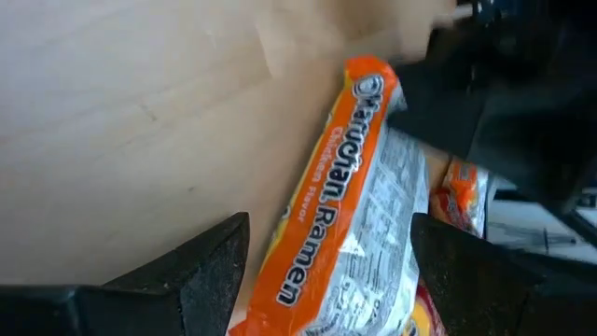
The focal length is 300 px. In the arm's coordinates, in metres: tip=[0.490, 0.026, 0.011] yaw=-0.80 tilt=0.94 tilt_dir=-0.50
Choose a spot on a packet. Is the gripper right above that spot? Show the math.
Packet: pixel (345, 205)
Going straight down, the gripper lands at: (313, 220)
Offset right in the image ≈ 0.011 m
Offset up in the image ≈ 0.004 m
Image right, in the arm's axes = (cos(yaw), sin(yaw)) = (cos(-0.80), sin(-0.80)) = (0.697, -0.717)
Image up, in the arm's axes = (-sin(yaw), cos(yaw)) = (0.717, 0.697)
Move = offset right · image right + offset up · image up = 0.011 · (0.697, -0.717) + 0.004 · (0.717, 0.697) = (0.011, -0.005) m
New position = tip + move = (0.490, 0.026) + (0.011, -0.005) = (0.501, 0.021) m
Length of the move = √(0.011² + (-0.005)²) = 0.012 m
Lined up (within 0.02 m)? 0.012 < 0.02, so yes
